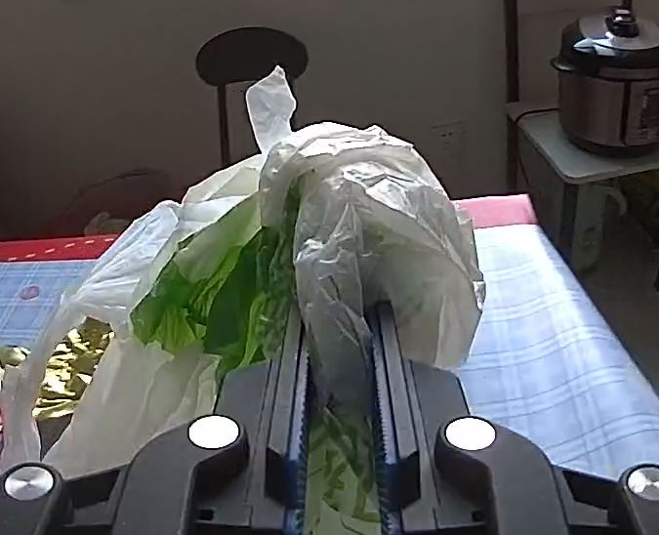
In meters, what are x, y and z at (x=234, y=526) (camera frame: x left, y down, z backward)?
(0.012, 0.033, -0.070)

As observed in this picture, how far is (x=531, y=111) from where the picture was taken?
139.5cm

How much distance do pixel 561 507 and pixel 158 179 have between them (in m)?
1.514

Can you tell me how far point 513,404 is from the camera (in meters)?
0.444

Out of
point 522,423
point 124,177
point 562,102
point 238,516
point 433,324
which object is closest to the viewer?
point 238,516

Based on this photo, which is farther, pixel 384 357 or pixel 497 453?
pixel 384 357

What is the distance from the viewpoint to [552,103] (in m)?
1.437

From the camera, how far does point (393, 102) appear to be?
4.787 ft

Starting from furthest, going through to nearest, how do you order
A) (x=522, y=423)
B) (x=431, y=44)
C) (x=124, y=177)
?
(x=124, y=177) → (x=431, y=44) → (x=522, y=423)

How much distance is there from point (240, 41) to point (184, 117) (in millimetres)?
333

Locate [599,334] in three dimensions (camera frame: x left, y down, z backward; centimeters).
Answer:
(-22.0, 6.1, -45.8)

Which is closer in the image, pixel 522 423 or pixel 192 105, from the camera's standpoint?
pixel 522 423

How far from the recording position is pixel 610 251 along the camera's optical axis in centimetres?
159.4

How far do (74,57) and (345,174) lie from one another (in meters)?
1.400

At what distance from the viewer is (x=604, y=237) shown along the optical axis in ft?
5.327

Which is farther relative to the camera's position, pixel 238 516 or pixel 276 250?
pixel 276 250

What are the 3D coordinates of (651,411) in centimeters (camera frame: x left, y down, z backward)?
(-23.2, 11.4, -38.7)

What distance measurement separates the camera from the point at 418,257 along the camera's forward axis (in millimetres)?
119

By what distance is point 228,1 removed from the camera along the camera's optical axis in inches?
49.12

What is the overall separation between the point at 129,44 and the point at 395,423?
139.6cm

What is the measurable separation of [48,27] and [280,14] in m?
0.564

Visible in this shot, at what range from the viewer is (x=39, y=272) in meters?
0.671

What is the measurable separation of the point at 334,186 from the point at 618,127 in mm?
1198
